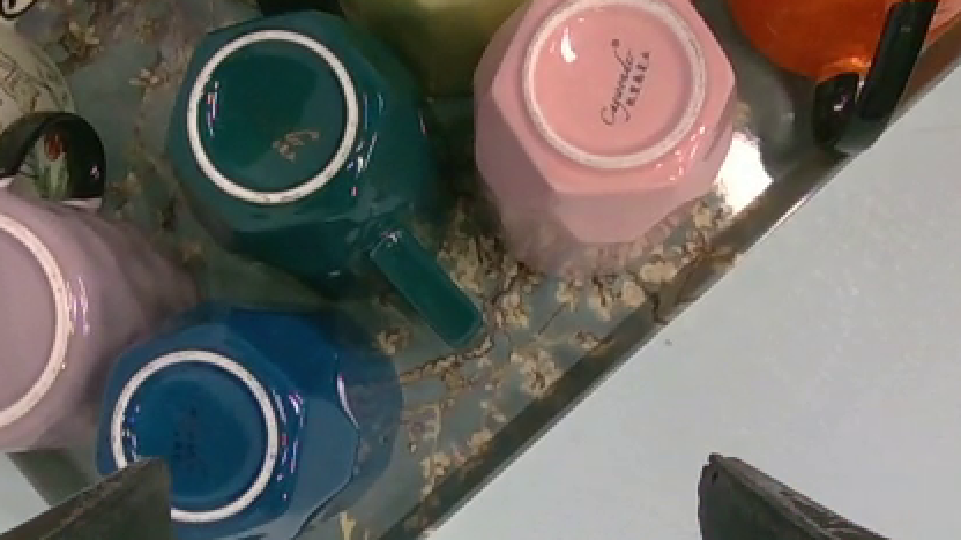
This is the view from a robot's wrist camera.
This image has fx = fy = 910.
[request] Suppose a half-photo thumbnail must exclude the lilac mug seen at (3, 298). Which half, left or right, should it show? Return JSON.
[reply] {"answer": "right"}
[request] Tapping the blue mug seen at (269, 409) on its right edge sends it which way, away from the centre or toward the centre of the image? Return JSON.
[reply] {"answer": "away from the centre"}
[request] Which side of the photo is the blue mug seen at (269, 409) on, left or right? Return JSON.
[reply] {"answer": "left"}
